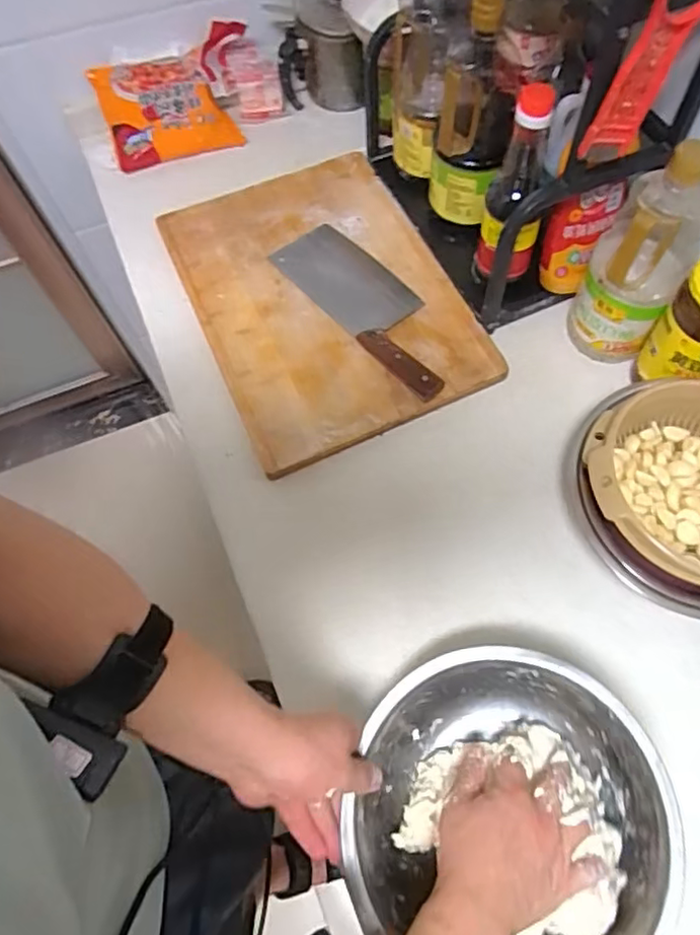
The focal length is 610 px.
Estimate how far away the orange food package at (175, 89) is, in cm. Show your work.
Endpoints: (88, 81), (243, 27)
Physical span ≈ 23.9 cm
Apparent span = √((243 − 88)² + (81 − 27)²) = 164 px
Distance = focal length × physical span / apparent span = 610 × 23.9 / 164 = 88.9 cm
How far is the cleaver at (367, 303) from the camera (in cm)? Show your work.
Endpoints: (288, 244), (445, 386)
Physical span ≈ 26.3 cm
Apparent span = √((445 − 288)² + (386 − 244)²) = 212 px
Distance = focal length × physical span / apparent span = 610 × 26.3 / 212 = 75.7 cm
